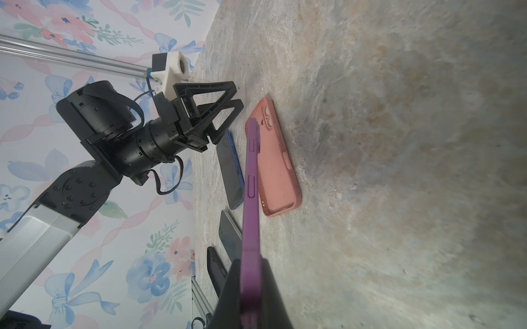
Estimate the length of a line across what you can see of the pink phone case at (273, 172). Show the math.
True size ≈ 15.4 cm
Edge pixels: (256, 105), (284, 211)
Size in the image = √((284 - 256)² + (211 - 105)²) = 110 px
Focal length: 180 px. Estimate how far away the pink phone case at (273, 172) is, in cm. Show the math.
Distance from the camera = focal length · true size / size in the image = 180 · 15.4 / 110 = 25.2 cm
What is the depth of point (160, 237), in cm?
66.4
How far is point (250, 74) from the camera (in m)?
0.31
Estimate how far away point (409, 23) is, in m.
0.13
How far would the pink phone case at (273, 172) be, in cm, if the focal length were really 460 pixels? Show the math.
Distance from the camera = focal length · true size / size in the image = 460 · 15.4 / 110 = 64.4 cm
